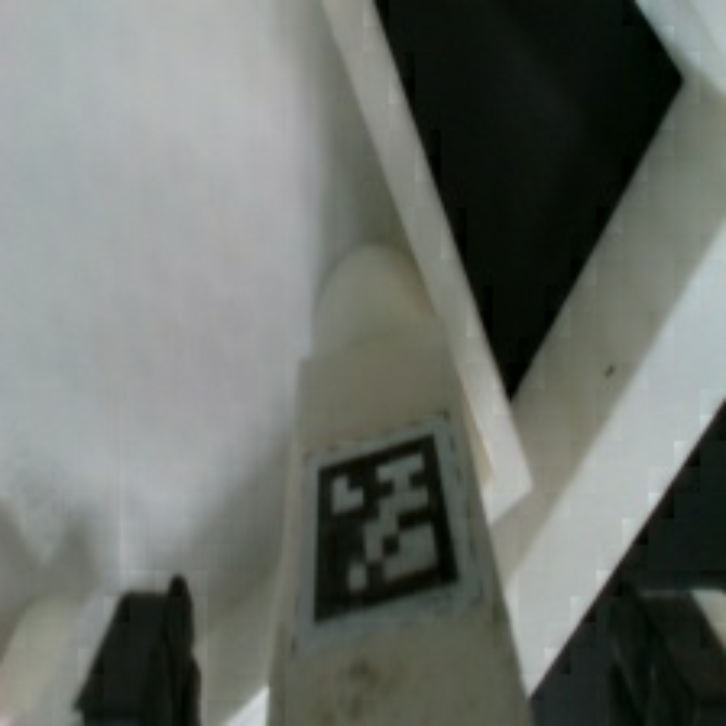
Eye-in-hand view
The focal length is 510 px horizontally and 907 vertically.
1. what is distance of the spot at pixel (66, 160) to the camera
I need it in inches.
It's 4.8 in away.
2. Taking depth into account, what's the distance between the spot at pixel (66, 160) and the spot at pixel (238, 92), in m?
Looks like 0.042 m.
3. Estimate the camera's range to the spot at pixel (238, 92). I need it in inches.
Approximately 4.7 in.
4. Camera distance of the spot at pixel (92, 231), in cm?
12.6 cm from the camera.
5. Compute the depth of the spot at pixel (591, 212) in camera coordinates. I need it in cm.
It's about 13.1 cm away.
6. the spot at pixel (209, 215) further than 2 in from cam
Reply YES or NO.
YES
